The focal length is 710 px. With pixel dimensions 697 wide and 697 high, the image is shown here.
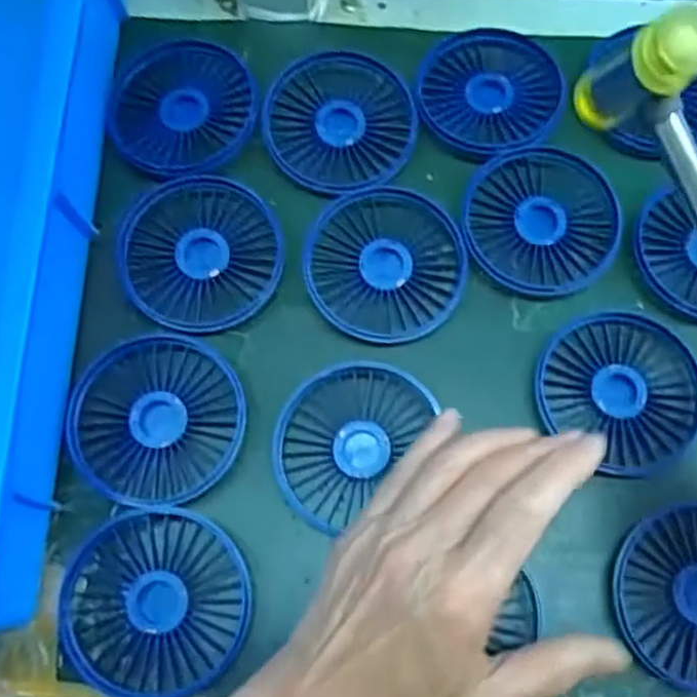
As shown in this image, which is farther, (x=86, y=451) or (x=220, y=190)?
(x=220, y=190)

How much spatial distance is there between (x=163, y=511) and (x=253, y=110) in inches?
9.05

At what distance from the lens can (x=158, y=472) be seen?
1.203 ft

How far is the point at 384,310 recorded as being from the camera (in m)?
0.391

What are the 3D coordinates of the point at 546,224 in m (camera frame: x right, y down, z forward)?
(0.112, -0.070, 0.400)

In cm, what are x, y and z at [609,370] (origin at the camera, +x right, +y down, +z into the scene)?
(14.0, 1.2, 37.3)

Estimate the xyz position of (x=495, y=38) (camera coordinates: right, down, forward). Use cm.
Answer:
(9.1, -19.0, 44.3)

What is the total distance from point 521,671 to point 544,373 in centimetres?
15.8

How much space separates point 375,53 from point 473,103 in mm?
67

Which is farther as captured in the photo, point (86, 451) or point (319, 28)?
point (319, 28)

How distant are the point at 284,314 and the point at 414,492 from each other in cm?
14.7

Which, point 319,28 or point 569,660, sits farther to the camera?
point 319,28

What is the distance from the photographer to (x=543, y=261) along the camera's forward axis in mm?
396

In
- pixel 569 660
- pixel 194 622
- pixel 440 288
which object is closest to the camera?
pixel 569 660

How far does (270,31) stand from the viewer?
1.516 ft

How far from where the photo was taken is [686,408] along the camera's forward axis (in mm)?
364

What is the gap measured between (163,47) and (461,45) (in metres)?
0.181

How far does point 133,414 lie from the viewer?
0.371 meters

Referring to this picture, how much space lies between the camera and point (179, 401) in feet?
1.235

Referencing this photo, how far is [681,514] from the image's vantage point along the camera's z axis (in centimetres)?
34.4

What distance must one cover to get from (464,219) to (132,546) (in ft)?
0.799

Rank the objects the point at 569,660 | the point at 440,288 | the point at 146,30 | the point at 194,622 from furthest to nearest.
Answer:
the point at 146,30, the point at 440,288, the point at 194,622, the point at 569,660

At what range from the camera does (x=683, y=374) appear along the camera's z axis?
14.61 inches
